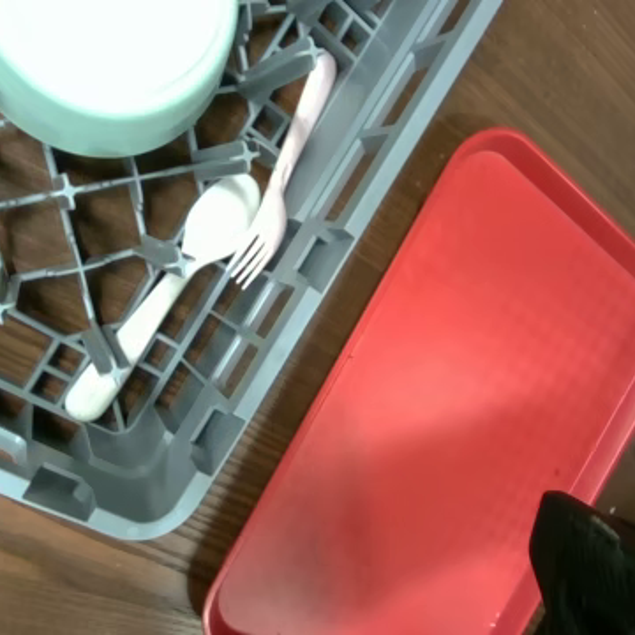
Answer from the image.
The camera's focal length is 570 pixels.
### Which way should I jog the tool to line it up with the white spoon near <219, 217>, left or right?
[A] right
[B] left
B

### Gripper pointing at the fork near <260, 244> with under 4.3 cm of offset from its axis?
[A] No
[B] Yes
B

